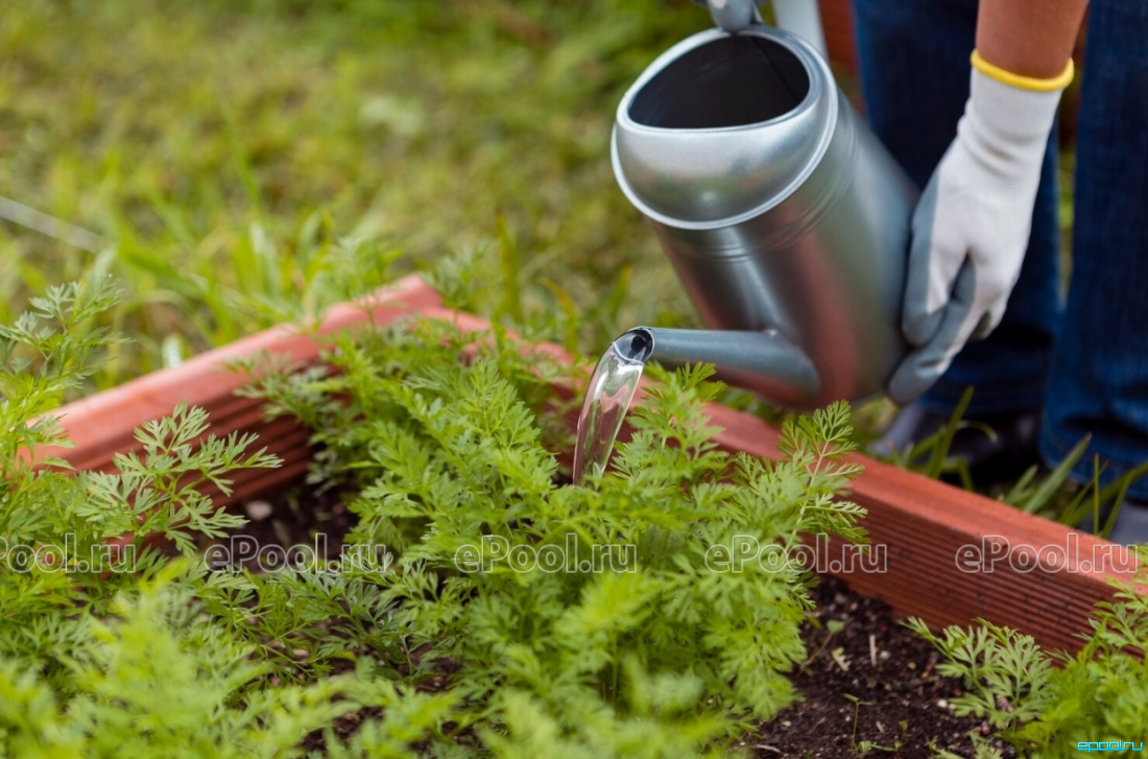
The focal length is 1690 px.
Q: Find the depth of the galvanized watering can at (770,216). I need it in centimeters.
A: Roughly 108.7 centimeters.
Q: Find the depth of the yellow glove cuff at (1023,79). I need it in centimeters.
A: Roughly 111.4 centimeters.
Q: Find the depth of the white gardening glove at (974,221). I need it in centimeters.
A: Roughly 116.4 centimeters.
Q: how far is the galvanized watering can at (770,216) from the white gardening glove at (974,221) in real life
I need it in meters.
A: Roughly 0.168 meters.
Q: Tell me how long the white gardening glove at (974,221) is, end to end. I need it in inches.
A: Roughly 9.4 inches.
